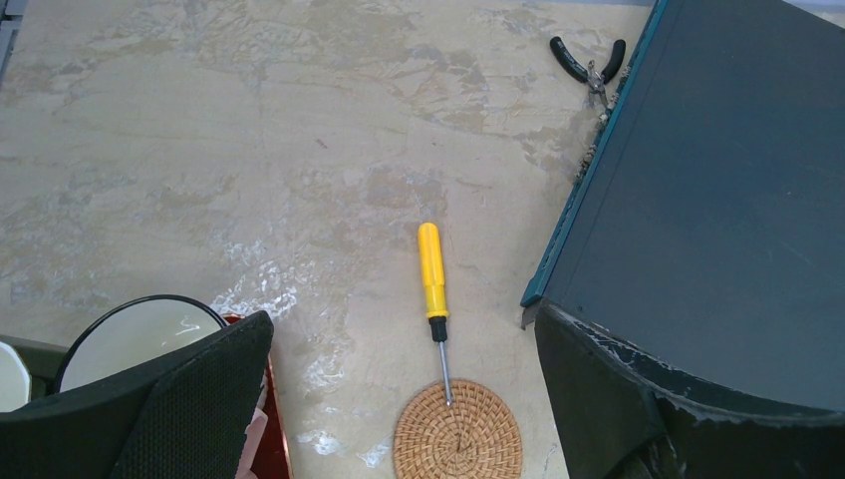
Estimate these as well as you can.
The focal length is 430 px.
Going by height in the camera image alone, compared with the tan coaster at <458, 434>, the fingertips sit higher.
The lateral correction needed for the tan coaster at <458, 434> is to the right.
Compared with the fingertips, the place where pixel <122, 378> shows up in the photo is lower.
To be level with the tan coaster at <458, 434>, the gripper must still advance 2.9 cm.
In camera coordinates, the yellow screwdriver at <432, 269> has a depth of 35.0 cm.
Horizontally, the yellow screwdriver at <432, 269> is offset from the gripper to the right.
